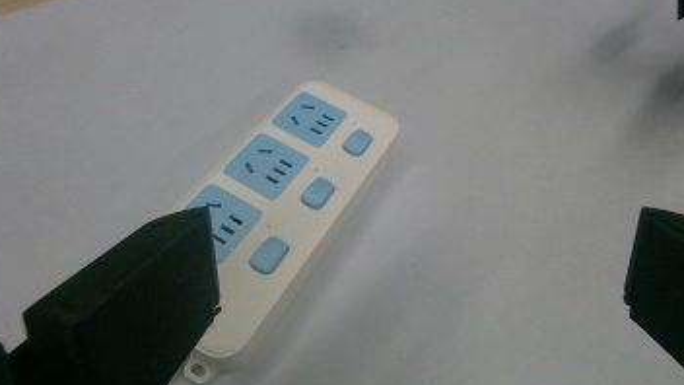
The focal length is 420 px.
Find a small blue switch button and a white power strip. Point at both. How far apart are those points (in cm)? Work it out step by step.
Small blue switch button: pixel (269, 255), depth ≈ 19.8 cm
White power strip: pixel (280, 193), depth ≈ 21.9 cm
Offset in the image plane ≈ 2.9 cm
Depth offset = 21.9 − 19.8 = 2.1 cm
Straight-line distance = √(offset in the image plane² + depth offset²) = √(2.9² + 2.1²) = 3.6 cm
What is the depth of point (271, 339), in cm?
20.4
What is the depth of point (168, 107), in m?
0.276
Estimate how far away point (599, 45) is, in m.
0.391
